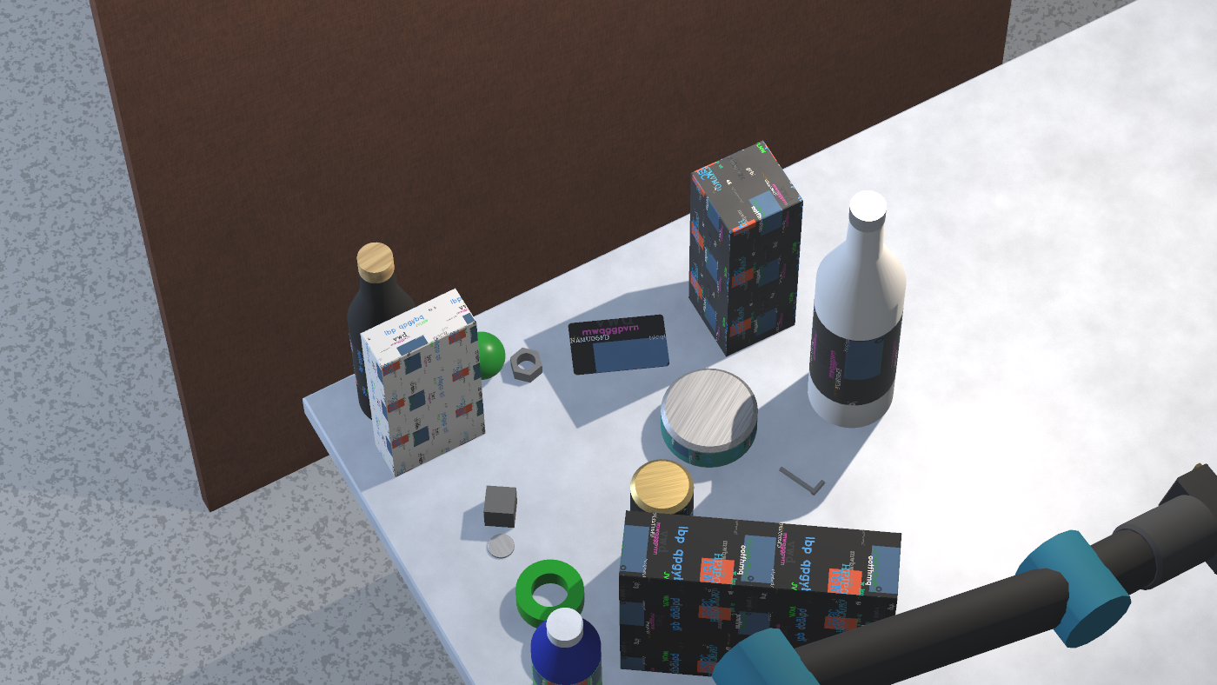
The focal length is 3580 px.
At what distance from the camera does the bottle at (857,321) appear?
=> 9.8 feet
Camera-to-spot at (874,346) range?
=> 10.0 feet
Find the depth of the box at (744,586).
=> 9.4 feet
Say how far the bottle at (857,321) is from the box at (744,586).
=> 0.9 feet
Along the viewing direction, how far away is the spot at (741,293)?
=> 10.2 feet
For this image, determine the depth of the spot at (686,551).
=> 9.5 feet
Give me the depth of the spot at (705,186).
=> 10.0 feet
